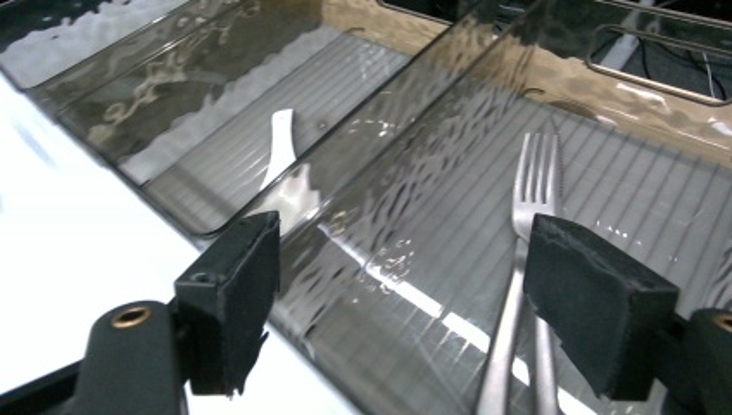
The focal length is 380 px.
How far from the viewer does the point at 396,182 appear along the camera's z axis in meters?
0.197

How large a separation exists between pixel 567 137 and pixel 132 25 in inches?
16.84

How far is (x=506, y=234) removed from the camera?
0.728 ft

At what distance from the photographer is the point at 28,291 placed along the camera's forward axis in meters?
0.240

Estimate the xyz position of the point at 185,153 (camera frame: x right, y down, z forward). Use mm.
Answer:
(-142, -43, 295)

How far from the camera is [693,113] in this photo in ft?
0.758

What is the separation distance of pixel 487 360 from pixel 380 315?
0.189 ft

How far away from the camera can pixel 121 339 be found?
0.185 ft

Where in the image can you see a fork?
[529,227]

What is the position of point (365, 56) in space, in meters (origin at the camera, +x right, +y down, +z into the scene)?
(0.000, -0.138, 0.343)

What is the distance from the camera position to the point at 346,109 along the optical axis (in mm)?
303

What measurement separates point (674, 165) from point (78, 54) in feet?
1.673

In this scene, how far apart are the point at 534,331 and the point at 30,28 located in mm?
464

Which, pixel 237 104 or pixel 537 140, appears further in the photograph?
pixel 237 104

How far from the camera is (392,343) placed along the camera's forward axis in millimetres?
193

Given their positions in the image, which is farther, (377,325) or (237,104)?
(237,104)

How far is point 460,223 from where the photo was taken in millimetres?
229

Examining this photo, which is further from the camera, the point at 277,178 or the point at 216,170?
the point at 216,170
